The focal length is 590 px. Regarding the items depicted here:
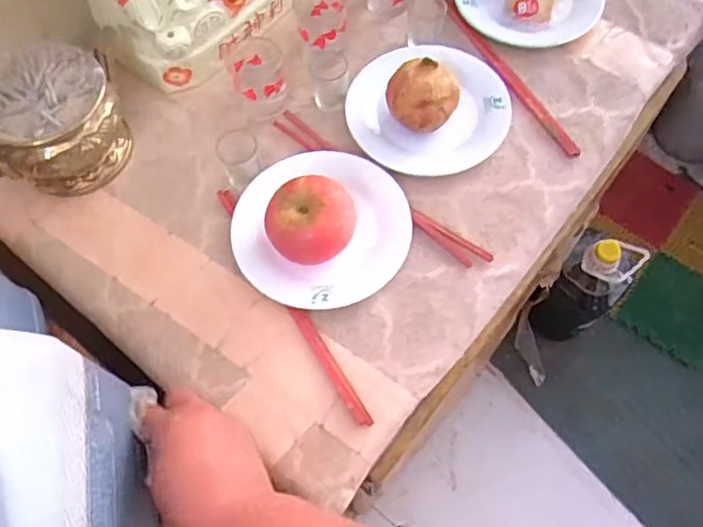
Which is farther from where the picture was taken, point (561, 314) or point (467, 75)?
point (561, 314)

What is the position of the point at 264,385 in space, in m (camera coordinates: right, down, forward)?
(-0.067, 0.094, 0.455)

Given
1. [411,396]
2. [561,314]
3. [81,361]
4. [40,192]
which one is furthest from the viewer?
[561,314]

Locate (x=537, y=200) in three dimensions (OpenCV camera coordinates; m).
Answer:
(0.164, -0.056, 0.522)

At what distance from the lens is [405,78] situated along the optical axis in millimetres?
501

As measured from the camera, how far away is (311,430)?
0.44 meters

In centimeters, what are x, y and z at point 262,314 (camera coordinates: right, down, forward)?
(-7.2, 4.2, 47.9)

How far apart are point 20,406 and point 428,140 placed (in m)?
0.39

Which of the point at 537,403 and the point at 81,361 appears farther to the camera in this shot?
the point at 537,403

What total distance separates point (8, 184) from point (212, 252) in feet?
0.69

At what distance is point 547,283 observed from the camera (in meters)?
1.09

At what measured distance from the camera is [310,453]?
431 millimetres

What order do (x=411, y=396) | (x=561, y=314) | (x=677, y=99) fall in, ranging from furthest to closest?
(x=677, y=99) > (x=561, y=314) > (x=411, y=396)

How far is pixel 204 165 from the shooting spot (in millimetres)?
546

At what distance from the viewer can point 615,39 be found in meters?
0.60

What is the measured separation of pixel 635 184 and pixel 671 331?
0.42 m

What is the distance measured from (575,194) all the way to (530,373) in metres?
0.88

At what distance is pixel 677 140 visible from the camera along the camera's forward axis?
1566mm

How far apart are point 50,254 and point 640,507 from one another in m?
1.32

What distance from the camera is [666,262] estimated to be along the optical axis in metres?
1.41

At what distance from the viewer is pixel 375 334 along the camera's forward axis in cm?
47.0

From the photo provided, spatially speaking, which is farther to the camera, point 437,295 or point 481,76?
point 481,76

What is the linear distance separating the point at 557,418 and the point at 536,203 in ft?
3.46
